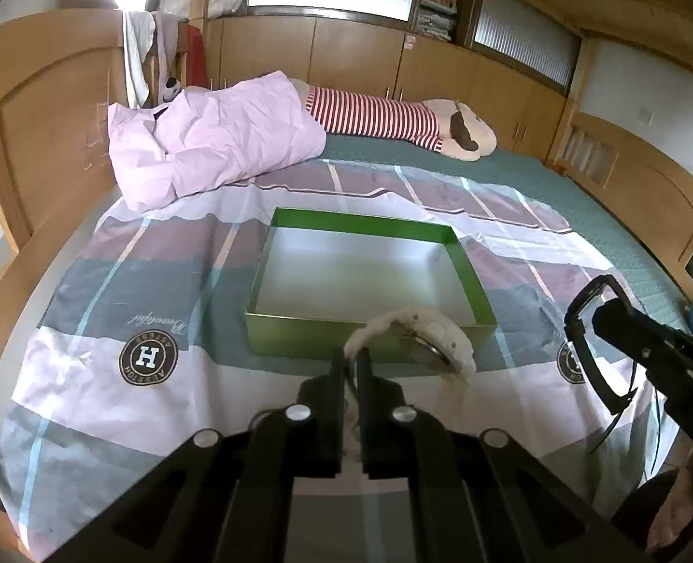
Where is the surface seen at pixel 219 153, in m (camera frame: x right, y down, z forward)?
(-0.268, -0.270, 0.546)

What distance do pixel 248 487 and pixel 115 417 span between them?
0.980 feet

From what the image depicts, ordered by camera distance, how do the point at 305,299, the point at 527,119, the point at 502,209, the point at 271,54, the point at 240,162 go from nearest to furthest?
the point at 305,299, the point at 240,162, the point at 502,209, the point at 271,54, the point at 527,119

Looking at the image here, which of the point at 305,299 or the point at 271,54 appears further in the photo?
the point at 271,54

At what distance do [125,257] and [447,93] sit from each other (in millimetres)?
1399

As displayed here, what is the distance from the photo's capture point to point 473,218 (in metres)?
0.65

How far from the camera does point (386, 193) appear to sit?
62.5 centimetres

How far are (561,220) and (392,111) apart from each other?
717 mm

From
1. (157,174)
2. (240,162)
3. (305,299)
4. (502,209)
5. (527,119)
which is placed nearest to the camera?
(305,299)

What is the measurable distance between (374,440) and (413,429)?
11 millimetres

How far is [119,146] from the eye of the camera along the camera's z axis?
16.96 inches

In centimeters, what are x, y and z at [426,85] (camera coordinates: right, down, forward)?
(36.3, -88.9, 110.0)

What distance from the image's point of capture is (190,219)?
48.6 cm

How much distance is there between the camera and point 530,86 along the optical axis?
1.09m

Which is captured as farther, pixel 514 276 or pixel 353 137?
pixel 353 137

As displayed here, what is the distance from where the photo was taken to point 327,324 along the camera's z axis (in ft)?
0.93

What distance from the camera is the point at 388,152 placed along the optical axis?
0.91m

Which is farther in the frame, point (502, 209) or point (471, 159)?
point (471, 159)

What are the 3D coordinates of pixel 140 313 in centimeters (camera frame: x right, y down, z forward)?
(-27.5, 4.2, 32.5)

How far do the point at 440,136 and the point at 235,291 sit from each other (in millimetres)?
972

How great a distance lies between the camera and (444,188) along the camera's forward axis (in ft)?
2.40

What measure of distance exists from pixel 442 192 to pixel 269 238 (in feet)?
1.66

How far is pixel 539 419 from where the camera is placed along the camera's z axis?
0.949 feet
